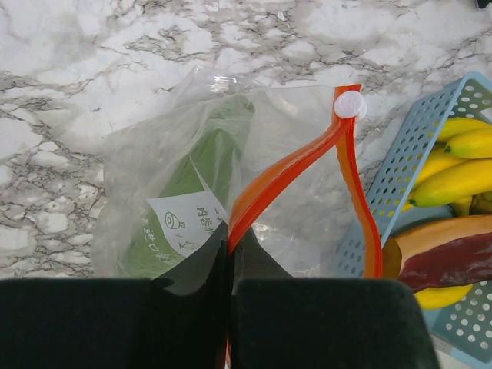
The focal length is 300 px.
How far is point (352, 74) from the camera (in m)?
0.398
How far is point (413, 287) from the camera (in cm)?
36.4
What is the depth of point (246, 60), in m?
0.366
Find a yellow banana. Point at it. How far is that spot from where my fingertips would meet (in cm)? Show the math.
Where the fingertips would meet: pixel (234, 226), depth ≈ 14.9 cm
Yellow banana: pixel (469, 178), depth ≈ 31.7 cm
Ahead = object depth - fingertip depth = 31.7 - 14.9 = 16.8 cm
Right of the fingertips ≈ 24.2 cm
Down from the fingertips ≈ -2.9 cm
Straight-line distance = √(ahead² + right² + down²) = √(16.8² + 24.2² + (-2.9)²) = 29.6 cm
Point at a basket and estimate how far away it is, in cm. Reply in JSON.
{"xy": [460, 327], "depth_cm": 39.6}
